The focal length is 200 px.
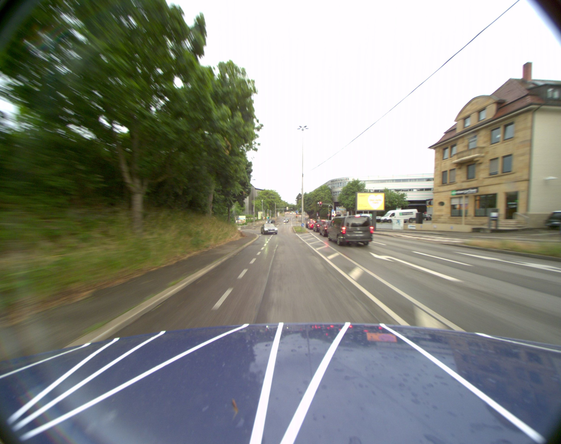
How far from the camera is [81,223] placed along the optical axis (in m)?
6.80

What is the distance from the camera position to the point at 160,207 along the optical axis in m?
13.0

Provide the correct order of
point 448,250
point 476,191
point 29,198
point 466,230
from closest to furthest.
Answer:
point 29,198, point 448,250, point 466,230, point 476,191

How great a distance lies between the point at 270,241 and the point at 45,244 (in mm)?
13008

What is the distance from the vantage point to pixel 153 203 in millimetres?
11622

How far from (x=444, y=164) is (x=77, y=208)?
118 feet

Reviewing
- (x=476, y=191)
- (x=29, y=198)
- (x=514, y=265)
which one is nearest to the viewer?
(x=29, y=198)

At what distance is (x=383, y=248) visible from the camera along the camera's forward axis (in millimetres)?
12133

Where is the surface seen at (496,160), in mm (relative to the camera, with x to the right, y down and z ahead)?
(22329, -6567, 20491)

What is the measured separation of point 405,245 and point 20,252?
16.7m

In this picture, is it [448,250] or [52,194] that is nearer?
[52,194]

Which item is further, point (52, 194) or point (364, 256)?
point (364, 256)

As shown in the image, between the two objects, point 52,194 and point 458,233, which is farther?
point 458,233

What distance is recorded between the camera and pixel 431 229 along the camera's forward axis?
24208 millimetres

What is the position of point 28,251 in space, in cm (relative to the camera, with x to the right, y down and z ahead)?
(-626, 67, 487)

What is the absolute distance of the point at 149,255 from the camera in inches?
266

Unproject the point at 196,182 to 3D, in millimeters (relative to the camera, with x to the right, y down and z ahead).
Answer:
(-6339, -3089, 14751)

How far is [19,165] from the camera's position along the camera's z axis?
18.3 feet

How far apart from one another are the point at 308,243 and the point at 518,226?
2034 centimetres

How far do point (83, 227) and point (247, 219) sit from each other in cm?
6704

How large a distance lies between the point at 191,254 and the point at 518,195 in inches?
1117

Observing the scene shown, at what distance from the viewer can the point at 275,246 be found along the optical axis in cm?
1340

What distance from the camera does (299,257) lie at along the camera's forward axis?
30.7 ft
